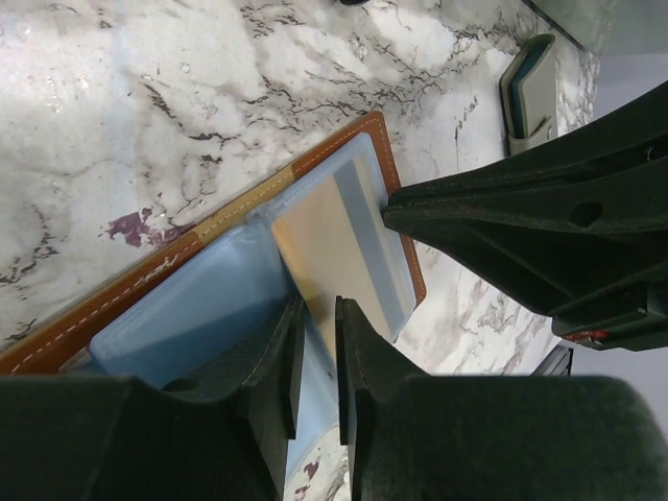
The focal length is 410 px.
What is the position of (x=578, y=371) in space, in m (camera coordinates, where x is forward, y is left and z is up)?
(0.619, -0.369, -0.176)

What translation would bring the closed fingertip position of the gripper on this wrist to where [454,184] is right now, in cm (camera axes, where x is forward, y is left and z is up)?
(0.7, -5.1, 4.6)

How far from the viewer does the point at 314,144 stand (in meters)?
0.15

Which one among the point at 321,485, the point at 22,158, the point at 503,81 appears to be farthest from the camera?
the point at 503,81

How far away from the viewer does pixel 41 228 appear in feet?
0.30

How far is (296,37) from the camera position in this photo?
141 mm

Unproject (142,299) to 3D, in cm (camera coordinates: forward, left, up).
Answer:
(10.8, 5.2, -1.1)

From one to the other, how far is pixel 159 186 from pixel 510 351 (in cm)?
38.0

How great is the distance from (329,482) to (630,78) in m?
0.60

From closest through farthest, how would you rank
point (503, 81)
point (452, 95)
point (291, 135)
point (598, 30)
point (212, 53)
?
point (212, 53) < point (291, 135) < point (452, 95) < point (503, 81) < point (598, 30)

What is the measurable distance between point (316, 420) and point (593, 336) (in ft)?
0.36

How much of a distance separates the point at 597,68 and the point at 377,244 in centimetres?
50.2

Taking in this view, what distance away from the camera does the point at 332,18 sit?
0.498 feet

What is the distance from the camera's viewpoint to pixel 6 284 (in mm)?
90

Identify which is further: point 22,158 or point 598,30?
point 598,30

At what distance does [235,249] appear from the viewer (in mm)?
127

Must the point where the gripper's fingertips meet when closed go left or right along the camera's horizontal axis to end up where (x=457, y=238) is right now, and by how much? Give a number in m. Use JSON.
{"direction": "right", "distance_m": 0.056}

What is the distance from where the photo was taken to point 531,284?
0.548 feet

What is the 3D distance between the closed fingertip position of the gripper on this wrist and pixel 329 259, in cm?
2.0

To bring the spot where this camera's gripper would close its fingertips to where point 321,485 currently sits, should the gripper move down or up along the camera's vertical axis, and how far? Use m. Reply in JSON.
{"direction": "down", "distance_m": 0.090}

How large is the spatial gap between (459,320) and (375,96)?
0.17m

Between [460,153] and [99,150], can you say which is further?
[460,153]

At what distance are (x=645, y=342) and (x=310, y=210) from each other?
0.411ft

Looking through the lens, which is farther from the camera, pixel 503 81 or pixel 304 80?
pixel 503 81

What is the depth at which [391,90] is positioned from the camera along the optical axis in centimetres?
18.7

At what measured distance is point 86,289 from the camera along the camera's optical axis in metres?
0.10

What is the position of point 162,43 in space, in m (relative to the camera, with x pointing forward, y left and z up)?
(0.107, 0.046, 0.056)
